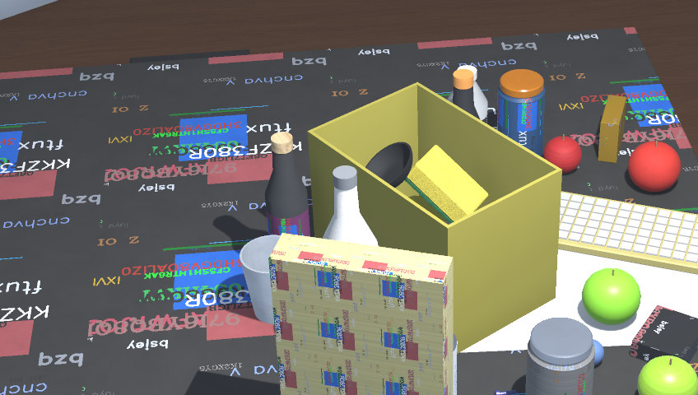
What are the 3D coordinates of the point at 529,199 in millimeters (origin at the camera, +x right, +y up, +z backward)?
(238, -3, -1959)

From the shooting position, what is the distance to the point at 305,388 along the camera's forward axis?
184.3 cm

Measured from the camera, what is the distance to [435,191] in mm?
2053

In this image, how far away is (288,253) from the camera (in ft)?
5.716

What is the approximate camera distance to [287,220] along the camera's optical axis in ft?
6.861

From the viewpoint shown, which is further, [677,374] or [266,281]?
[266,281]

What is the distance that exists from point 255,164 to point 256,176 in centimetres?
3.3

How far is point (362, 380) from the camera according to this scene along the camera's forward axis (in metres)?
1.808

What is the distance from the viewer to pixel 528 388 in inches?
74.23

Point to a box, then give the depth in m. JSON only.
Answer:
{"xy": [611, 128], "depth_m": 2.336}

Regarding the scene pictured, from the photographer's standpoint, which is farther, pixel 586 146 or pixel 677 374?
pixel 586 146

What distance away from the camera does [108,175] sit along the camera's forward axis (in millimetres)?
2400

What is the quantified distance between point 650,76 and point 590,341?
865 millimetres

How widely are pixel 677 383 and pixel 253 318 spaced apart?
0.597 m

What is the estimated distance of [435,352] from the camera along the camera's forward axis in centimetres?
174.8

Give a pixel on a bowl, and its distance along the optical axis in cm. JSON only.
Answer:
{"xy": [393, 163], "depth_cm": 209.4}

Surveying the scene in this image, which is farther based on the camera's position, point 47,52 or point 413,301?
point 47,52

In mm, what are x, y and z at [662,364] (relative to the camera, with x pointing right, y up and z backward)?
(396, -212, -1878)

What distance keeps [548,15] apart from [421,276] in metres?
2.460
